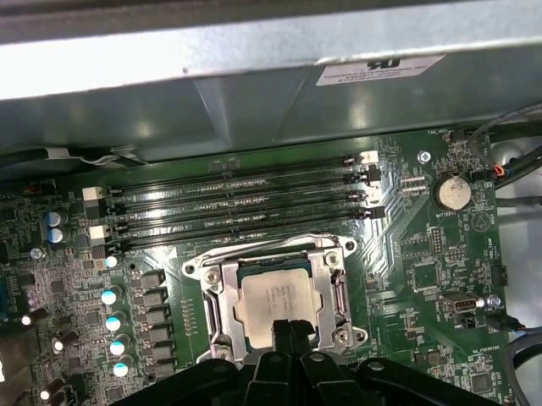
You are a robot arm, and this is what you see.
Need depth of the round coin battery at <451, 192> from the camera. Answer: 19.7 cm
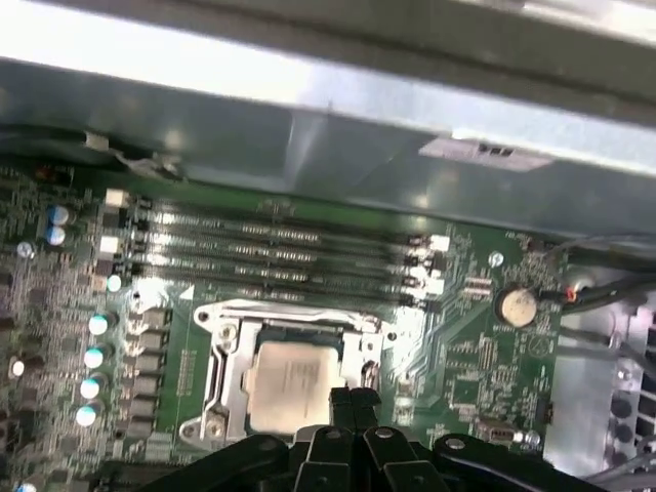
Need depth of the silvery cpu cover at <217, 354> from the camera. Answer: 19.1 cm
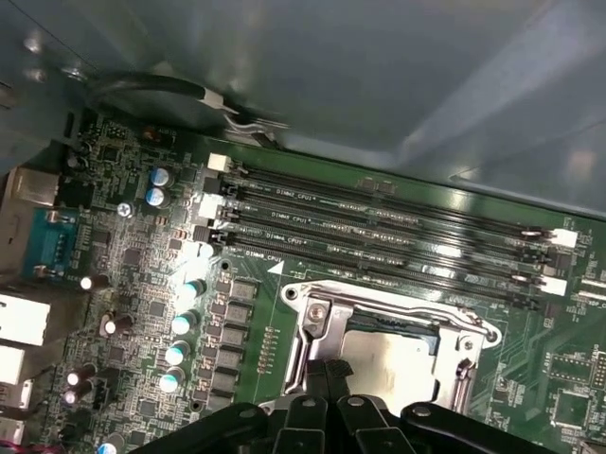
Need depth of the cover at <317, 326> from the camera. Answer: 16.8 cm
